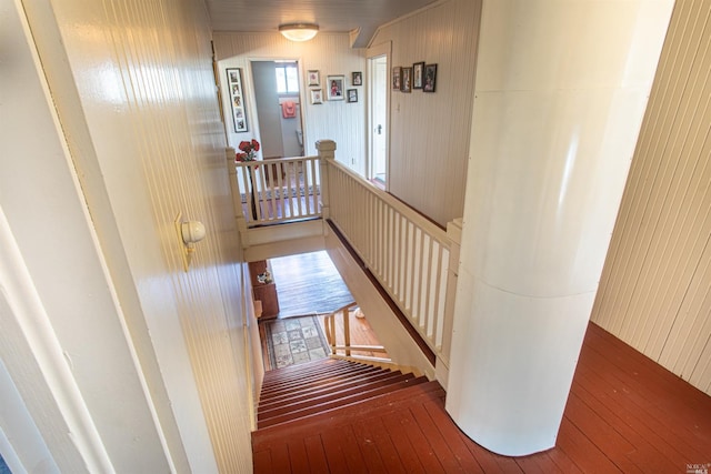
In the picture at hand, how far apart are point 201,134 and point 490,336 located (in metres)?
1.44

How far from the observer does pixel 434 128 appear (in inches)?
153

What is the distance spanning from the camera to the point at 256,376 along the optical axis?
10.2ft

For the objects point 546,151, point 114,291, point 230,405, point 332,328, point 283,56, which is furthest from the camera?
point 283,56

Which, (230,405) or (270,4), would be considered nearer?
(230,405)

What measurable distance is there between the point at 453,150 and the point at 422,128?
72 cm

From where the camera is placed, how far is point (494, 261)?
4.16 feet

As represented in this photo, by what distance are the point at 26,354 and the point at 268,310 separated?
5.22 meters

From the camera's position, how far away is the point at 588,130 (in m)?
1.02

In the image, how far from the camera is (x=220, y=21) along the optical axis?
420 cm

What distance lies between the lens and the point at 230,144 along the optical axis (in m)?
5.42

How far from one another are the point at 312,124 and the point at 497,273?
15.8 feet

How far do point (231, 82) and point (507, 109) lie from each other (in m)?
4.87

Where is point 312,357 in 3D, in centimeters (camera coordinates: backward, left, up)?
(-481, 56, -160)

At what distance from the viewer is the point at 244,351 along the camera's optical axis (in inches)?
99.4

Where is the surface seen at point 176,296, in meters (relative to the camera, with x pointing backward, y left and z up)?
(-0.64, 0.31, -0.11)

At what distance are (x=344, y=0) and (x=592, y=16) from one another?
296 cm

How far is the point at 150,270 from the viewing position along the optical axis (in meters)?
0.49

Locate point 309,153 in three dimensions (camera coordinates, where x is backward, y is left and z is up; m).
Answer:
(-5.64, 0.71, 1.29)

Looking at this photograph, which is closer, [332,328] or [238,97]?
[332,328]

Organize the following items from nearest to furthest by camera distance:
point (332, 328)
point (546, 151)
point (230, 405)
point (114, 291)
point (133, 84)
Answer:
point (114, 291), point (133, 84), point (546, 151), point (230, 405), point (332, 328)

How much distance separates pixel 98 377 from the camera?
1.45ft

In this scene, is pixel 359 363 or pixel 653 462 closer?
pixel 653 462
